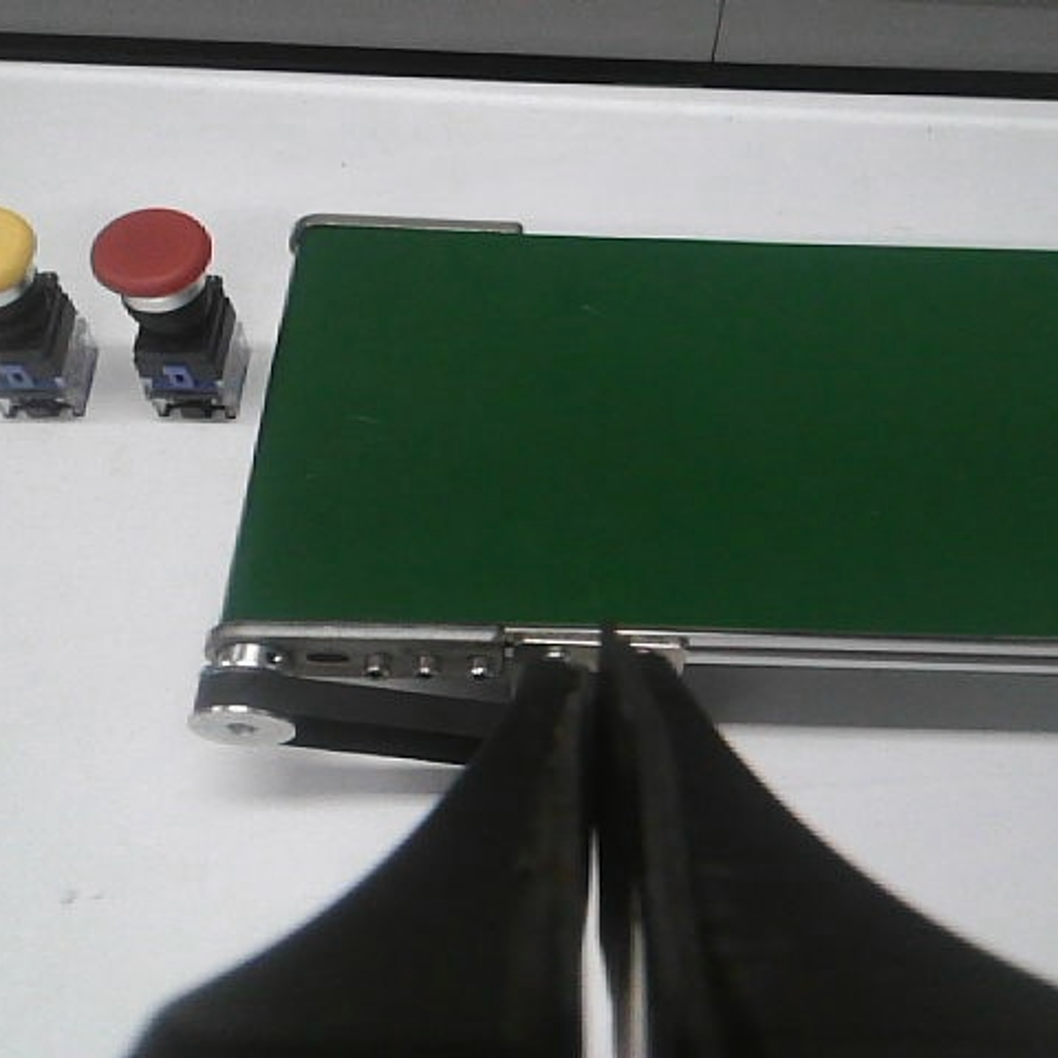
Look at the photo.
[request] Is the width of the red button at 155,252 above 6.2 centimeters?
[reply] no
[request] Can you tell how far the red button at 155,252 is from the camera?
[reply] 0.360 meters
